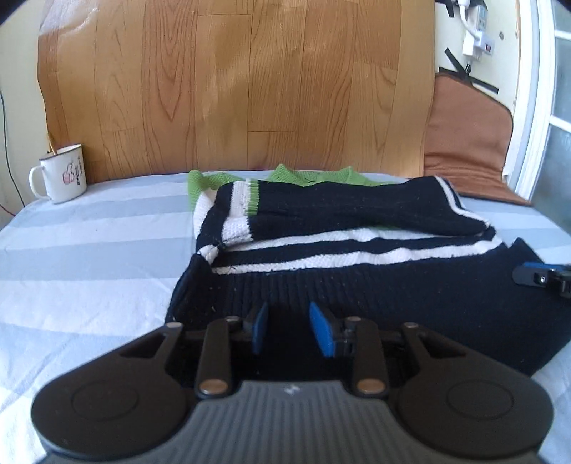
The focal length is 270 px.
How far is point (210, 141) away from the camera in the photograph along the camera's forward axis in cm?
40.2

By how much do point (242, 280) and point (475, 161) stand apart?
24.73 inches

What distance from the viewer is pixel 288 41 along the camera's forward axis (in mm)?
335

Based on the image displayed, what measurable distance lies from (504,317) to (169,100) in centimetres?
49.6

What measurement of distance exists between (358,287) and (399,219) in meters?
0.123

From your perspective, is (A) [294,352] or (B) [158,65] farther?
(B) [158,65]

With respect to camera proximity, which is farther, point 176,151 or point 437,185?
point 176,151

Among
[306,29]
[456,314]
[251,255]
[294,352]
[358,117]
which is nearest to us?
[294,352]

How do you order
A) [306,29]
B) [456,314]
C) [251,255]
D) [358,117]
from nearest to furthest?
[456,314], [251,255], [306,29], [358,117]

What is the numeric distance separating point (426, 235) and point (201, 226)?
229 millimetres

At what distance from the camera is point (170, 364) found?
6.9 centimetres

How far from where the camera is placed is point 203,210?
0.240 meters

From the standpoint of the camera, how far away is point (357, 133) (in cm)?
44.8

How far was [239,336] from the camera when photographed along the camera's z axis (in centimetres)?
9.3

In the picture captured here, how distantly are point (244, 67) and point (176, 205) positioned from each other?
24.3cm

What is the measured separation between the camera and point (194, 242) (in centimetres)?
23.9

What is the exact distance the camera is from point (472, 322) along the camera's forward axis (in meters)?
0.152

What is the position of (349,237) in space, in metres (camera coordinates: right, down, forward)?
(0.054, -0.006, 0.243)

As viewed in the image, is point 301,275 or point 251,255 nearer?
point 301,275

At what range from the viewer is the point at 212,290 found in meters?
0.167

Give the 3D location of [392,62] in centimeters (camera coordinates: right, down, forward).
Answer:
(18.0, -32.6, 37.0)

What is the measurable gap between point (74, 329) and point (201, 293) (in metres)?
0.106

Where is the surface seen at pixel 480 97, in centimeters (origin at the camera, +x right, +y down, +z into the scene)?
(43.8, -34.0, 42.7)
